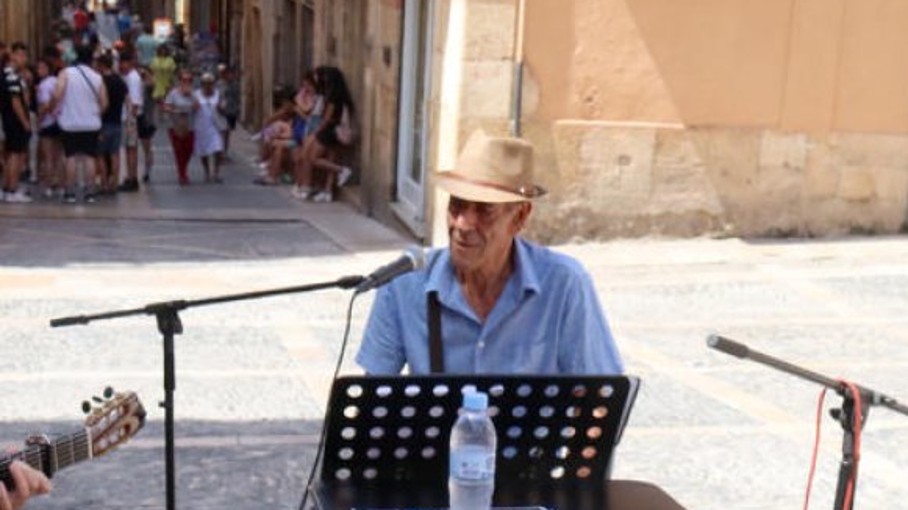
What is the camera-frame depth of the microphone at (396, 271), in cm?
389.8
